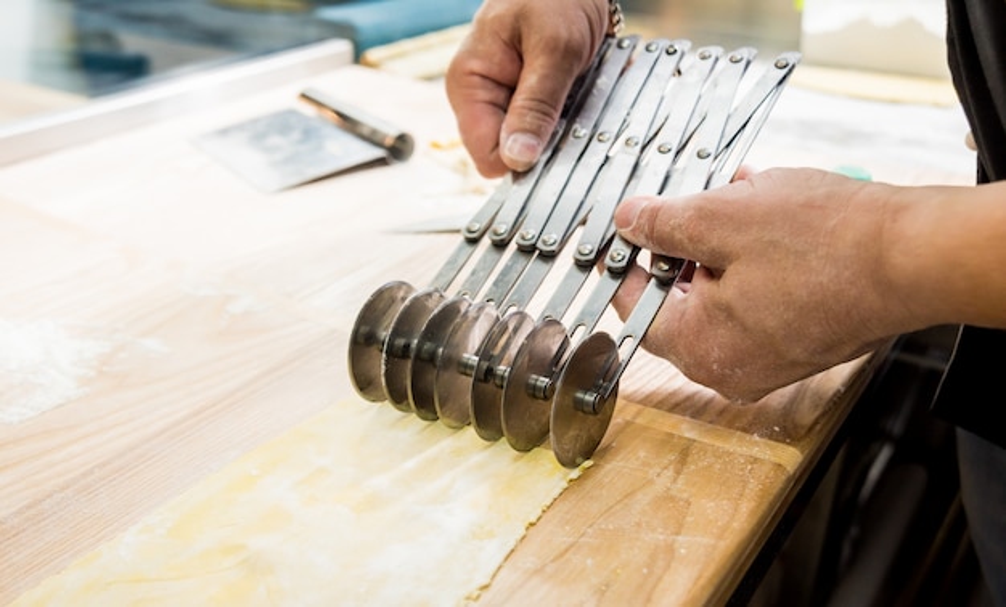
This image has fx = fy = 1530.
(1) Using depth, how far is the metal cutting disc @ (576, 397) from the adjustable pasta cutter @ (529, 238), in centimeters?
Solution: 10.1 cm
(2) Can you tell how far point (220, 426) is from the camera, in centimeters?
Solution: 62.7 cm
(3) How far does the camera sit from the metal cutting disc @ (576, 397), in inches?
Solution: 22.5 in
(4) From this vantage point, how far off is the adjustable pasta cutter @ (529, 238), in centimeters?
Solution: 64.9 cm
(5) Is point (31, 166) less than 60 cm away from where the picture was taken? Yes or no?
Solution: no
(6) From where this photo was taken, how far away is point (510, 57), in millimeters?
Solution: 744 mm
